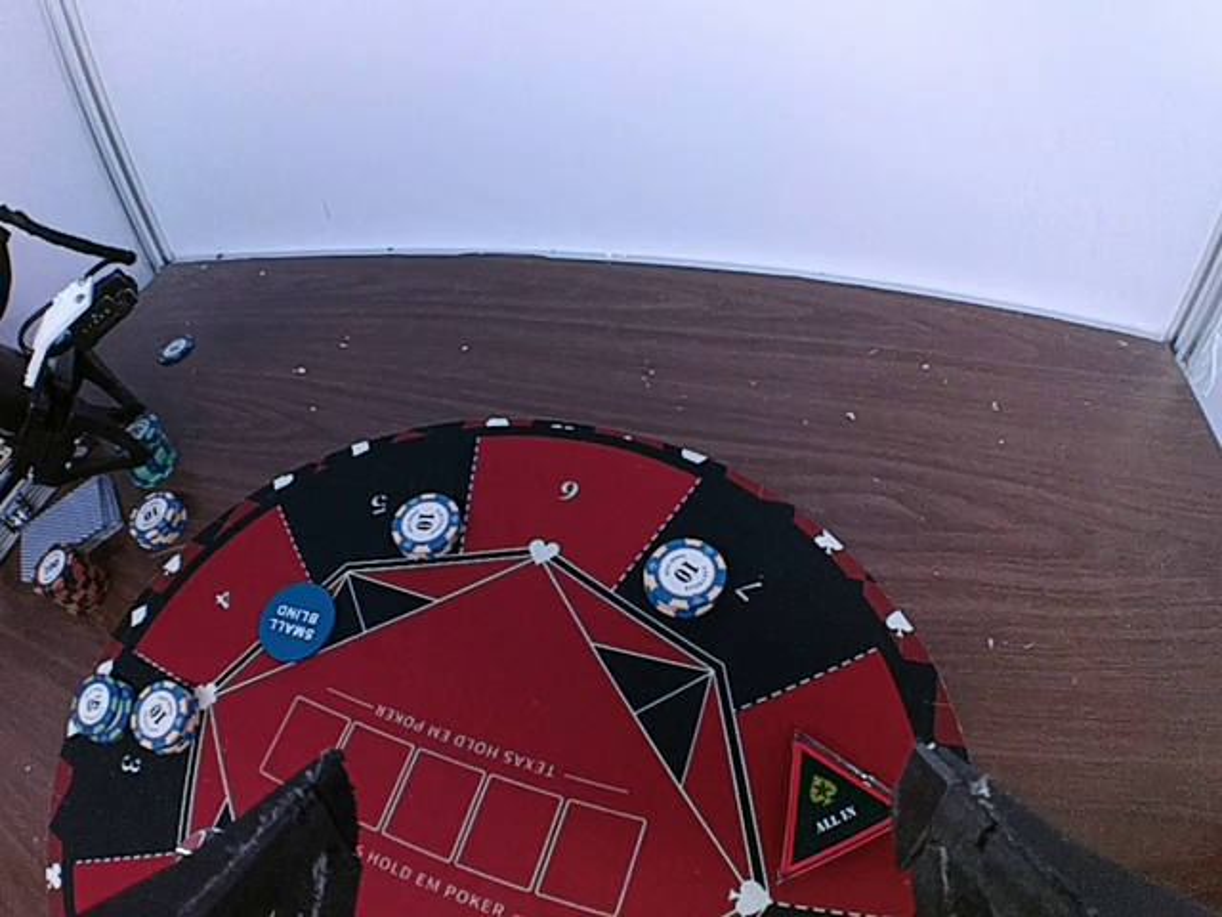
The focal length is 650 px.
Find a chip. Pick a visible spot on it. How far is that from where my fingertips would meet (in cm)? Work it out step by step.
Where the fingertips would meet: at (631, 800), depth ≈ 9.2 cm
Chip: at (684, 572), depth ≈ 31.8 cm
Ahead = object depth - fingertip depth = 31.8 - 9.2 = 22.6 cm
Right of the fingertips ≈ 3.0 cm
Down from the fingertips ≈ 0.4 cm
Straight-line distance = √(ahead² + right² + down²) = √(22.6² + 3.0² + 0.4²) = 22.8 cm
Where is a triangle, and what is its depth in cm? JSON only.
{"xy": [673, 721], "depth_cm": 27.6}
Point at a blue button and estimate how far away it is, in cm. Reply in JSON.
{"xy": [298, 619], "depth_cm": 31.4}
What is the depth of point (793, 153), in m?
0.465
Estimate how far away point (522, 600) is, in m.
0.324
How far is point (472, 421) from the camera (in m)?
0.415
